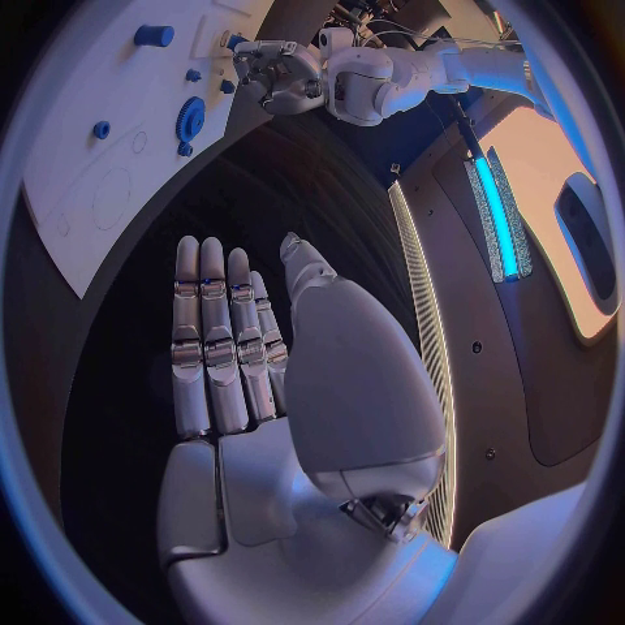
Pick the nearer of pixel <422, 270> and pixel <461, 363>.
Pixel <461, 363> is nearer the lens.
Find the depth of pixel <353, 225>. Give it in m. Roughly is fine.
Roughly 1.3 m.
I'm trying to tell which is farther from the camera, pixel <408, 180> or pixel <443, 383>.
Pixel <408, 180> is farther.
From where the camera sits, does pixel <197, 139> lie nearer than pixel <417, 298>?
yes
